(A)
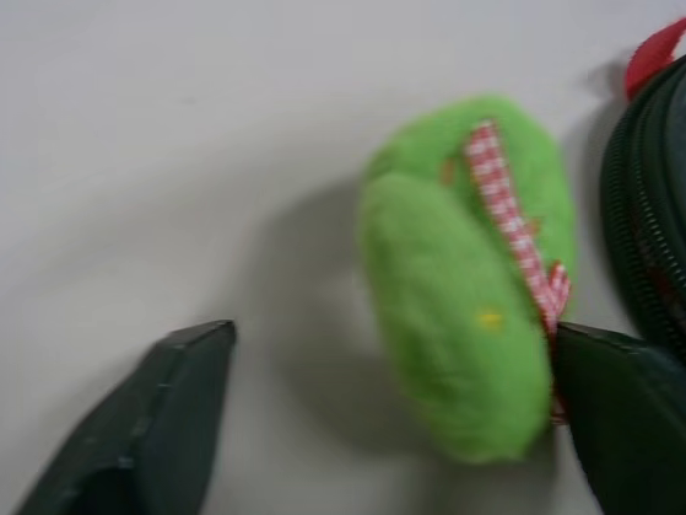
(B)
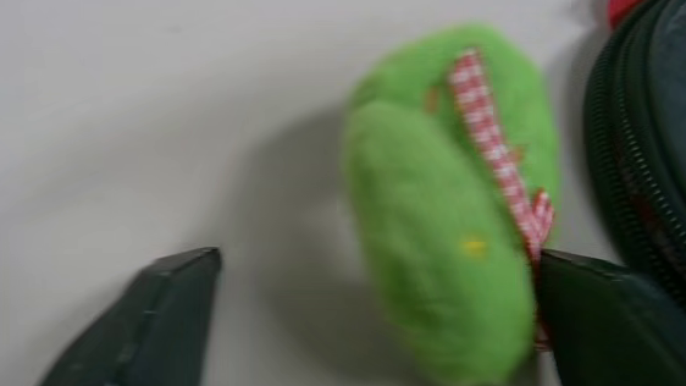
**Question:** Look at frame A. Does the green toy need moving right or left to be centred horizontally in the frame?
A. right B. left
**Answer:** B.

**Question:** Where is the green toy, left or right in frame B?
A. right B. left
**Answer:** A.

